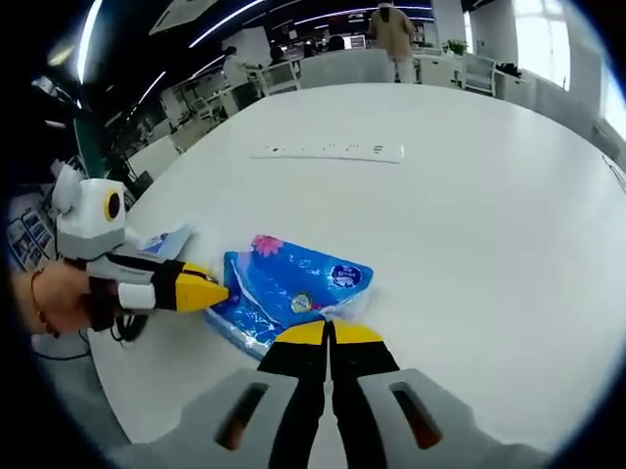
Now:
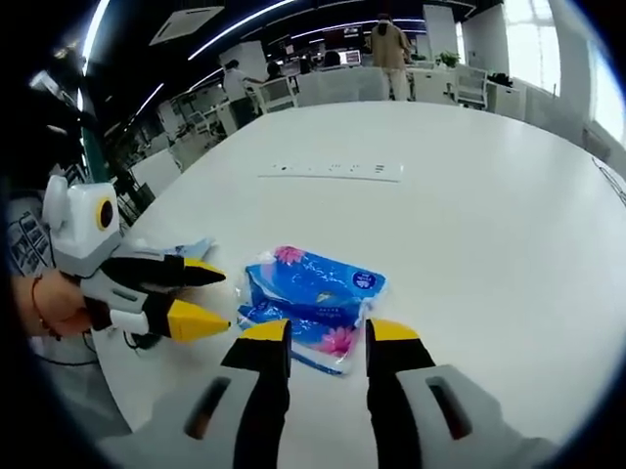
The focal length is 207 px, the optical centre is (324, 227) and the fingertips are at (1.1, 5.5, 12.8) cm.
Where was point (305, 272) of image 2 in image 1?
[282, 264]
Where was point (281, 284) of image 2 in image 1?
[254, 278]
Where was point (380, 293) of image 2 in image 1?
[365, 290]
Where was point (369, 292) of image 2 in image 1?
[351, 290]
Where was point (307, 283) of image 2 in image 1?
[283, 277]
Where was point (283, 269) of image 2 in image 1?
[259, 260]
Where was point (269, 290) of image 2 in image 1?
[243, 283]
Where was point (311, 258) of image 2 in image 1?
[289, 249]
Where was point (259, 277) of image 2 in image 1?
[236, 268]
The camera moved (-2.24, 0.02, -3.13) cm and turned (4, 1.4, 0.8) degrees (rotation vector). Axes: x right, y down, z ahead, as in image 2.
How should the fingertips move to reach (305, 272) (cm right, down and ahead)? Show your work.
Same point in image 1: (282, 264)
Lens distortion: small
Without the rotation = (282, 264) rotated by (-4, -1.4, -0.8) degrees = (277, 280)
Parallax in x = 277 - 305 = -28 px
Pixels from centre = 277 - 324 = -47 px
Depth = (focal length · move right - pixels from centre · move ahead) / parallax = (207 · (-2.24) - (-47) · (-3.13)) / (-28) = (-463.68 - 147.11) / (-28) = -610.79 / (-28) = 21.8 cm
Right of the camera = (x - centre x) · depth / focal length = (305 - 324) · 21.8 / 207 = -2.0 cm
Down from the camera = (y - centre y) · depth / focal length = (272 - 227) · 21.8 / 207 = 4.7 cm
From the fingertips = (right, down, depth) - fingertips = (-2.0, 4.7, 21.8) - (1.1, 5.5, 12.8) = (-3.1, -0.8, 9.0) cm
Would the fingertips close on that exact spot? no
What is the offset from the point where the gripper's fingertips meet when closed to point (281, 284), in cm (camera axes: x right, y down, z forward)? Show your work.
Same point in image 1: (254, 278)
Lens distortion: small
Without the rotation = (254, 278) rotated by (-4, -1.4, -0.8) degrees = (248, 295)
Parallax in x = 248 - 281 = -33 px
Pixels from centre = 248 - 324 = -76 px
Depth = (focal length · move right - pixels from centre · move ahead) / parallax = (207 · (-2.24) - (-76) · (-3.13)) / (-33) = (-463.68 - 237.88) / (-33) = -701.56 / (-33) = 21.3 cm
Right of the camera ≈ -4.7 cm
Down from the camera ≈ 6.2 cm
From the fingertips = (right, down, depth) - fingertips = (-4.7, 6.2, 21.3) - (1.1, 5.5, 12.8) = (-5.8, 0.7, 8.5) cm
Would the fingertips close on that exact spot? no
